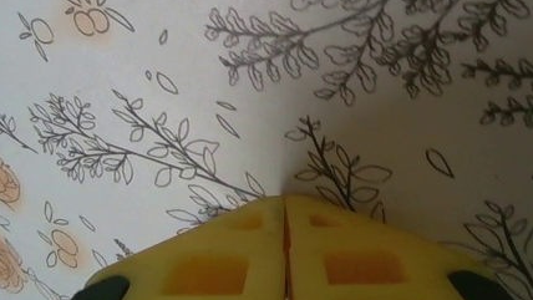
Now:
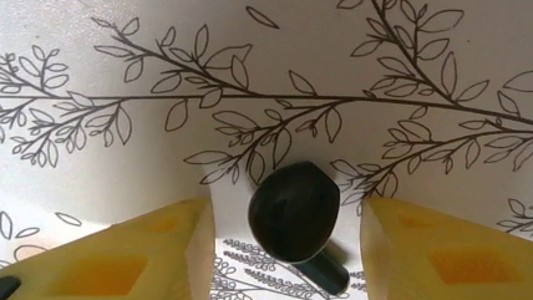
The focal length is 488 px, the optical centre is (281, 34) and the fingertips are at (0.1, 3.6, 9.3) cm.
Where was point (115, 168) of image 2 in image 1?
[119, 199]
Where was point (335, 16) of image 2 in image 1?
[283, 142]
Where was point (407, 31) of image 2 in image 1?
[342, 173]
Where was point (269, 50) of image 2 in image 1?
[232, 152]
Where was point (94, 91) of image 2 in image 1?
[110, 140]
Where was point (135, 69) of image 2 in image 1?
[137, 133]
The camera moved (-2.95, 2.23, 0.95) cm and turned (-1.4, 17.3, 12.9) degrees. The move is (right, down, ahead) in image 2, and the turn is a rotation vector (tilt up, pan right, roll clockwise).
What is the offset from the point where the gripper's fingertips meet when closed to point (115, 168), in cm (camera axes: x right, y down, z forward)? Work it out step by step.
Same point in image 1: (119, 199)
Lens distortion: small
With the camera's turn undone = (119, 199) rotated by (1.4, -17.3, -12.9) degrees = (-16, 264)
Shift in x = -16 - 115 = -131 px
Pixels from centre = -16 - 281 = -297 px
Depth = (focal length * move right - pixels from centre * move ahead) / shift = (488 * (-2.95) - (-297) * 0.95) / (-131) = (-1439.6 - (-282.15)) / (-131) = -1157.45 / (-131) = 8.8 cm
Right of the camera = (x - centre x) * depth / focal length = (115 - 281) * 8.8 / 488 = -3.0 cm
Down from the camera = (y - centre y) * depth / focal length = (168 - 34) * 8.8 / 488 = 2.4 cm
From the fingertips = (right, down, depth) - fingertips = (-3.0, 2.4, 8.8) - (0.1, 3.6, 9.3) = (-3.1, -1.2, -0.5) cm
Between the fingers? maybe
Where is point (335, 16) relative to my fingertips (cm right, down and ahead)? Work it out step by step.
Same point in image 1: (283, 142)
Lens distortion: small
With the camera's turn undone = (283, 142) rotated by (1.4, -17.3, -12.9) degrees = (157, 147)
Shift in x = 157 - 335 = -178 px
Pixels from centre = 157 - 281 = -124 px
Depth = (focal length * move right - pixels from centre * move ahead) / shift = (488 * (-2.95) - (-124) * 0.95) / (-178) = (-1439.6 - (-117.8)) / (-178) = -1321.8 / (-178) = 7.4 cm
Right of the camera = (x - centre x) * depth / focal length = (335 - 281) * 7.4 / 488 = 0.8 cm
Down from the camera = (y - centre y) * depth / focal length = (16 - 34) * 7.4 / 488 = -0.3 cm
From the fingertips = (right, down, depth) - fingertips = (0.8, -0.3, 7.4) - (0.1, 3.6, 9.3) = (0.7, -3.9, -1.9) cm
Between the fingers? no
